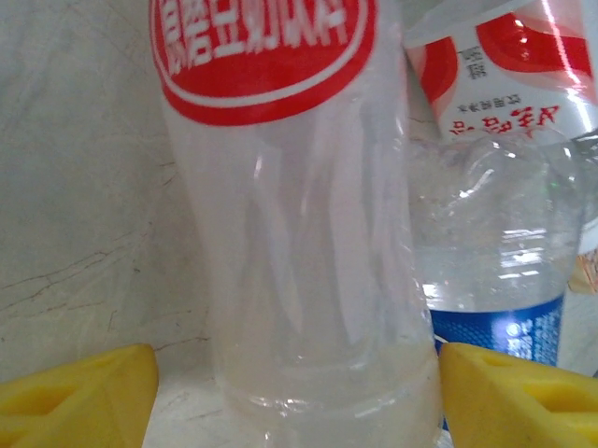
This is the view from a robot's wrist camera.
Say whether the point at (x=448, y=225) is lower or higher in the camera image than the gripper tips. higher
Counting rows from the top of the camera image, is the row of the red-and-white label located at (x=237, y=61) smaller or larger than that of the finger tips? smaller
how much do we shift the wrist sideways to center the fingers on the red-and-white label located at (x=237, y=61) left: 1.0 centimeters
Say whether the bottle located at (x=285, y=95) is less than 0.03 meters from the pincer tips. no
